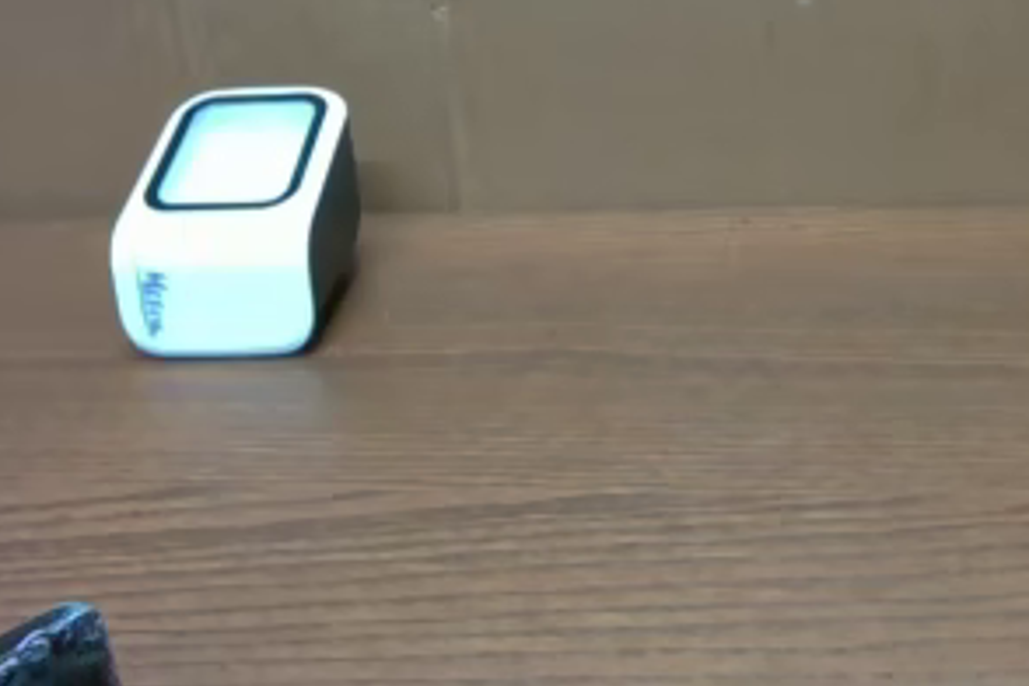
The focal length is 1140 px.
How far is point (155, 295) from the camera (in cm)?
50.3
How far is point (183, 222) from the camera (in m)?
0.50
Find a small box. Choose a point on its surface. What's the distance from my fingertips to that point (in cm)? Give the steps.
Where the fingertips would meet: at (656, 671), depth ≈ 9.5 cm
Small box: at (236, 225), depth ≈ 49.8 cm
Ahead = object depth - fingertip depth = 49.8 - 9.5 = 40.3 cm
Right of the fingertips ≈ -18.5 cm
Down from the fingertips ≈ -4.7 cm
Straight-line distance = √(ahead² + right² + down²) = √(40.3² + (-18.5)² + (-4.7)²) = 44.6 cm
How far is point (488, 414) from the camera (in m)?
0.47
